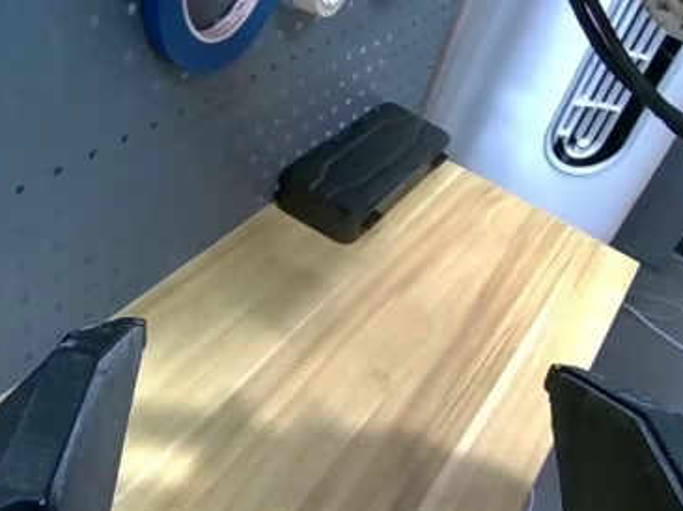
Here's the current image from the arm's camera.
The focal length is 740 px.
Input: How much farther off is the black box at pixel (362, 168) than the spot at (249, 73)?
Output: 168 mm.
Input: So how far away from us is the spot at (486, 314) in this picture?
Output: 606 mm.
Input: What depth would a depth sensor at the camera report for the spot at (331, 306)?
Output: 562 mm.
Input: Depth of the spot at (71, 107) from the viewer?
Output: 347 mm.
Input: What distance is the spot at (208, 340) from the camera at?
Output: 508 mm.
